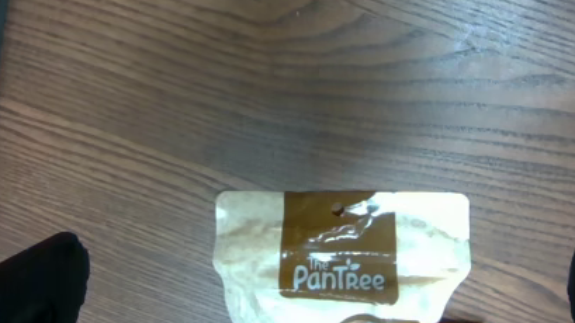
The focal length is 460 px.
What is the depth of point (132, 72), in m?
0.286
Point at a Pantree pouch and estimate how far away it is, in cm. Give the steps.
Position in the image: (342, 263)
Endpoints: (217, 270), (468, 270)
Size in the image = 468 - 217 = 251 px
Real size ≈ 16.0 cm
Distance = focal length · real size / size in the image = 460 · 16.0 / 251 = 29.3 cm
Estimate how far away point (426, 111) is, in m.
0.272
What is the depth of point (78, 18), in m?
0.283
